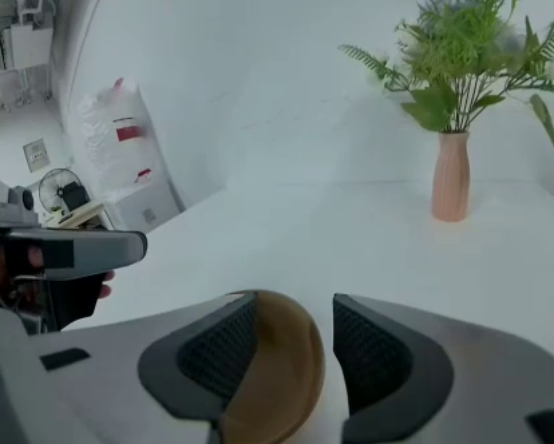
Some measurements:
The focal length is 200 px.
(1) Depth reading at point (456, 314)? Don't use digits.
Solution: Fourteen centimetres
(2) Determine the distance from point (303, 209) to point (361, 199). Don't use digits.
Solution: Twelve centimetres
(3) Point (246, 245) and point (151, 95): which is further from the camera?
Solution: Point (151, 95)
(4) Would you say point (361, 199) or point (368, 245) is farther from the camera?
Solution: Point (361, 199)
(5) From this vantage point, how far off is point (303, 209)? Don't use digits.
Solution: Forty-two centimetres
